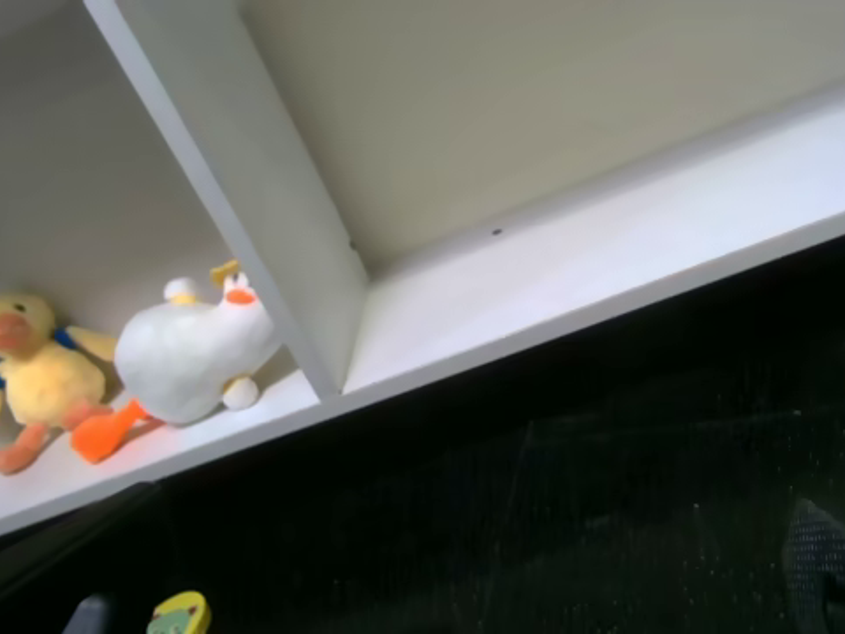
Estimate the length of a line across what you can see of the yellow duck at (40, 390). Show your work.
True size: about 11.7 cm
Opposite edges: (37, 455), (45, 302)
Size in the image = sqrt((45 - 37)^2 + (455 - 302)^2) = 153 px
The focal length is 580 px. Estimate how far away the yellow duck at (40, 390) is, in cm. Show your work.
Distance from the camera = focal length * true size / size in the image = 580 * 11.7 / 153 = 44.4 cm
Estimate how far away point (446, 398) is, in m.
0.44
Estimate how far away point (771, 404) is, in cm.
31.4
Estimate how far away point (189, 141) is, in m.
0.26
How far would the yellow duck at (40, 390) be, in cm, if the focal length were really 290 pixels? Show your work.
Distance from the camera = focal length * true size / size in the image = 290 * 11.7 / 153 = 22.2 cm
